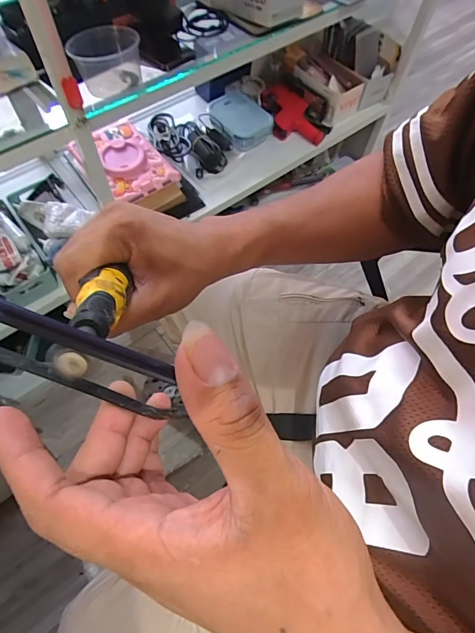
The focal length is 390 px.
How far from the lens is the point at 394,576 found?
24.7 cm

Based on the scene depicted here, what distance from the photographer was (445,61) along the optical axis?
1762mm

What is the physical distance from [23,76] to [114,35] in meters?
0.161

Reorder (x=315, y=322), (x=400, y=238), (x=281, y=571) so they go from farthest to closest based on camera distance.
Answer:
(x=315, y=322) > (x=400, y=238) > (x=281, y=571)

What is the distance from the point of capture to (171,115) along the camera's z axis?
101.9cm

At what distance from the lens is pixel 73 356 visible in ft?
0.565

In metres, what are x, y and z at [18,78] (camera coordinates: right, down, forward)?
(-0.346, -0.377, 0.620)

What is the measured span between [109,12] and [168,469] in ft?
3.147

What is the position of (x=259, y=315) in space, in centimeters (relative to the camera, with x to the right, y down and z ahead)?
(2.8, -0.1, 49.6)

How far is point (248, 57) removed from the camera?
72.8cm

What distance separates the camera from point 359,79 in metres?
1.030

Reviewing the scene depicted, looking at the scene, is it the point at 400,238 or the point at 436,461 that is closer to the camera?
the point at 436,461

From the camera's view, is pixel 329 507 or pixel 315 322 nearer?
pixel 329 507

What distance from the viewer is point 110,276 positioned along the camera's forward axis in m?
0.242

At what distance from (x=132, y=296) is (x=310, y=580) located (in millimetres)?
193

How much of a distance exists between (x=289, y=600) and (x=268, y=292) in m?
0.401

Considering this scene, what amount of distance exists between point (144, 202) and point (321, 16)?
20.53 inches

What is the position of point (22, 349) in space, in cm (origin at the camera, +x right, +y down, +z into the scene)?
(-54.3, 8.3, 98.9)

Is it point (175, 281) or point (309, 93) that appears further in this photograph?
point (309, 93)

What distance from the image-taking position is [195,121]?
100.4 centimetres

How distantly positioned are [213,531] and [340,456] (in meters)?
0.205

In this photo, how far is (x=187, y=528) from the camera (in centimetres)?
13.8

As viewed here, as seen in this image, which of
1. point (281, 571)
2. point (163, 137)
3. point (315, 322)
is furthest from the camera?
point (163, 137)
